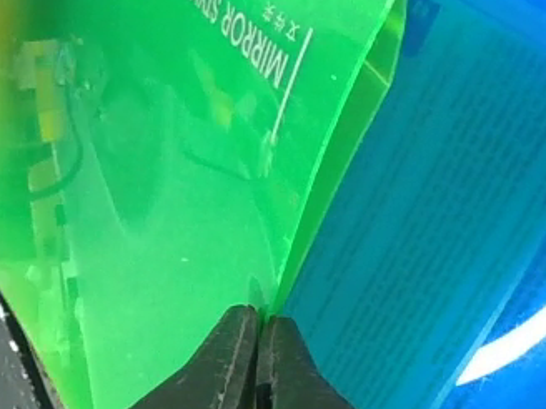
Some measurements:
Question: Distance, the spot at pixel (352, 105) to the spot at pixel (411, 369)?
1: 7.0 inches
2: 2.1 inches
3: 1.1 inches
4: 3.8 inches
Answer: 1: 7.0 inches

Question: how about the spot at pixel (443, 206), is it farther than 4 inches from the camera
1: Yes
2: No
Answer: 1: Yes

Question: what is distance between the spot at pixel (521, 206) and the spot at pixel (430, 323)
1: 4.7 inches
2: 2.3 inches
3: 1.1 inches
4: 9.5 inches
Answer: 2: 2.3 inches

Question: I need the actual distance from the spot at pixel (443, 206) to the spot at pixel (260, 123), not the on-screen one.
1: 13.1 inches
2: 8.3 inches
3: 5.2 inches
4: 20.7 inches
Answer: 3: 5.2 inches

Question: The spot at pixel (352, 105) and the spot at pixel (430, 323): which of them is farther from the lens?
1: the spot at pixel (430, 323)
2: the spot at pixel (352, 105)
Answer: 1: the spot at pixel (430, 323)

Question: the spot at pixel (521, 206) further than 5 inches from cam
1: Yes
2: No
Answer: 1: Yes

